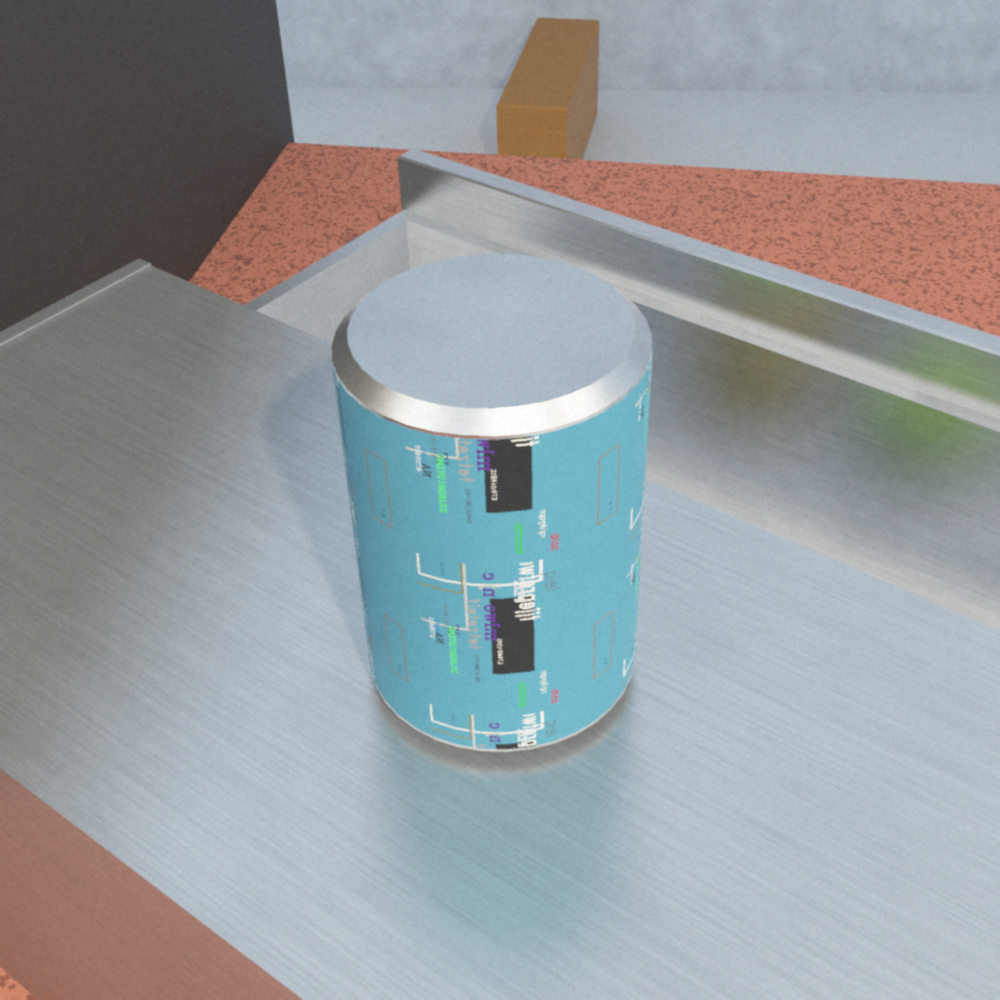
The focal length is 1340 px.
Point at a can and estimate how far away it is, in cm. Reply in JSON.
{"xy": [496, 493], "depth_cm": 29.0}
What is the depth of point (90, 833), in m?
0.33
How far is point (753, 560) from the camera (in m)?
0.41
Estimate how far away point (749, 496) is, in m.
0.61
